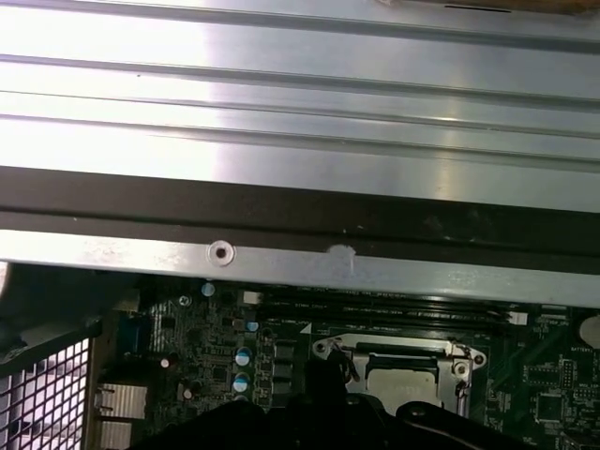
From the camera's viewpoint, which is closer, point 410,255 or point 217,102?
point 410,255

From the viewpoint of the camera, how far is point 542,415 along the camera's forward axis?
22.1 centimetres

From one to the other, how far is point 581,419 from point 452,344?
92mm

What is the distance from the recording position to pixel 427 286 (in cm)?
7.2

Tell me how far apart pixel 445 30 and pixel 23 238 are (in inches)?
10.16

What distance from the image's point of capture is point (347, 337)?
220mm

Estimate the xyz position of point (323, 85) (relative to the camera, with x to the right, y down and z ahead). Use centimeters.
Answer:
(1.6, -9.3, 23.9)

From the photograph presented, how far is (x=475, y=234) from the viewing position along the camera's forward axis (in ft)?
0.23

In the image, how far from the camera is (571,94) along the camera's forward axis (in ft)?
0.78

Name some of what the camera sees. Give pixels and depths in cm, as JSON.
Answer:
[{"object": "case wall", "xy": [300, 216], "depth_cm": 7.1}, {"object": "cpu", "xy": [398, 380], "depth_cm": 21.2}]

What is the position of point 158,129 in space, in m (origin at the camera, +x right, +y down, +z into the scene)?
(-0.091, -0.065, 0.240)

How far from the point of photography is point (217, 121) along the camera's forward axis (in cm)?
24.0

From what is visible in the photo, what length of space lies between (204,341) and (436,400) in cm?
13.9

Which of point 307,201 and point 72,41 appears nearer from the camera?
point 307,201

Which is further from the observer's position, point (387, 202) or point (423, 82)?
point (423, 82)

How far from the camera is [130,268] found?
0.236ft

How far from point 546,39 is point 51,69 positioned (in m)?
0.32

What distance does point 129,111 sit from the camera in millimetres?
238
